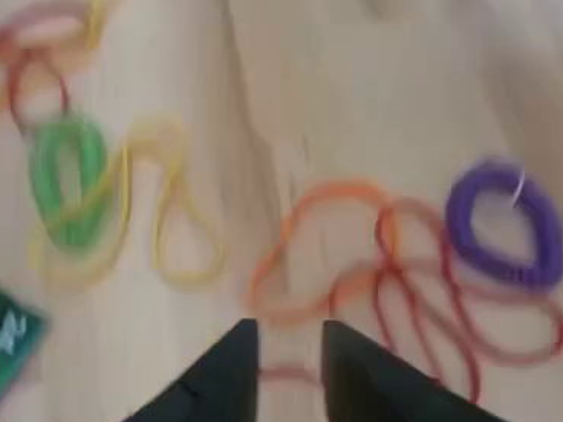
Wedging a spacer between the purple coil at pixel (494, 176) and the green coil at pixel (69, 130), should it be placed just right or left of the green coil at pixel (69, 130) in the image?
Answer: Right.
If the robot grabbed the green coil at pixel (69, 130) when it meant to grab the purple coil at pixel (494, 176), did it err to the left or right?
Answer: Left.
